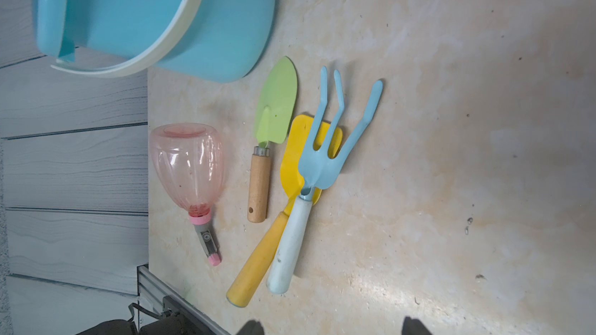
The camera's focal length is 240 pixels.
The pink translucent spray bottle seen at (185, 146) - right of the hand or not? No.
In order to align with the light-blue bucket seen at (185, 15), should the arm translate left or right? Left.
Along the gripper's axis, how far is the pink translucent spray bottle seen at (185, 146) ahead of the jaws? 226 mm.
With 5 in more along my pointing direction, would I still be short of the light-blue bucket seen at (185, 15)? Yes.
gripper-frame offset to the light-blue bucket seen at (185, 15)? Left: 126 mm; up: 118 mm; forward: 176 mm.
